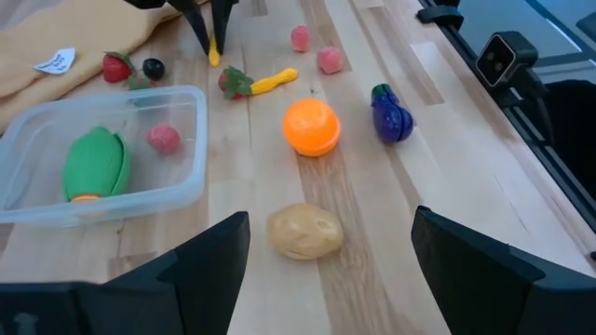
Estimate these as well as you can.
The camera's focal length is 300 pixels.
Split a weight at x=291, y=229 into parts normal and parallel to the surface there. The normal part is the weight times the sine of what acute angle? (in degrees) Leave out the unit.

76

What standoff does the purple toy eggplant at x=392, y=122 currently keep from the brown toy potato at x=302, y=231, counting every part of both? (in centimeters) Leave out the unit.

10.2

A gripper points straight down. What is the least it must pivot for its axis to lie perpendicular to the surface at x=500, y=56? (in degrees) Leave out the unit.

85

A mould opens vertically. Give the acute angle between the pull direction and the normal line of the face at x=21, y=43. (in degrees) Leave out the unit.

8

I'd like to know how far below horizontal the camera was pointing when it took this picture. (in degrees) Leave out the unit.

56

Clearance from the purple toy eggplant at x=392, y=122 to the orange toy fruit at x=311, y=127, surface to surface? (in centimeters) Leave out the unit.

3.8

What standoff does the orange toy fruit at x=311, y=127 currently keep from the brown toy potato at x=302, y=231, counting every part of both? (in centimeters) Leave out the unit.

6.0

